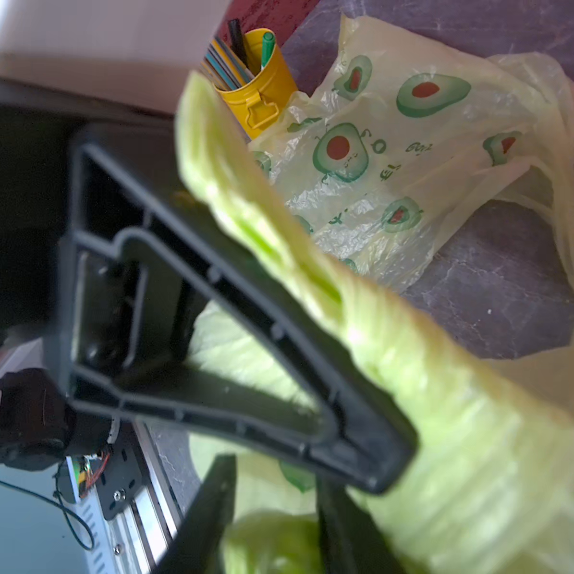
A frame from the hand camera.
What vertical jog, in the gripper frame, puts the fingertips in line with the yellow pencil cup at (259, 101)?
3.8 in up.
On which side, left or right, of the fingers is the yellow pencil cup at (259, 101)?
Left.
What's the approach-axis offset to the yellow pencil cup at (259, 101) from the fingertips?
Approx. 14.9 in.
